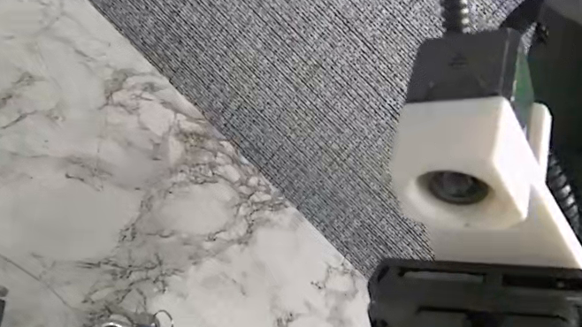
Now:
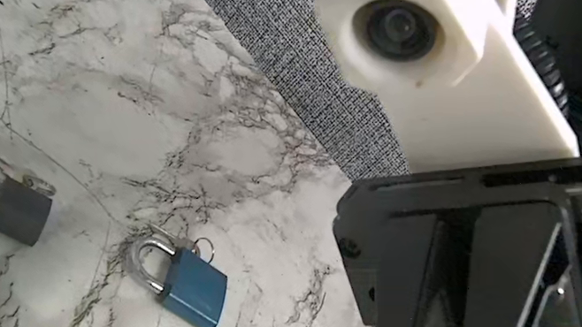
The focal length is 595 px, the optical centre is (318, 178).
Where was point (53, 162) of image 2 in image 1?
[4, 259]
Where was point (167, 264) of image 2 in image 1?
out of view
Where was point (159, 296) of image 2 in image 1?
out of view
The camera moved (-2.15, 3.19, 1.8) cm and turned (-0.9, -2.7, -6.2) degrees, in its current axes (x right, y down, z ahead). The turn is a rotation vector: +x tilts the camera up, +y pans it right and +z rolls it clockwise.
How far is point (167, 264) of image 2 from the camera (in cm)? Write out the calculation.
In image 1: out of view, so can't triangulate
Estimated depth: about 40.5 cm
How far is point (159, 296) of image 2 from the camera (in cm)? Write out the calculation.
In image 1: out of view, so can't triangulate
Estimated depth: about 38.4 cm
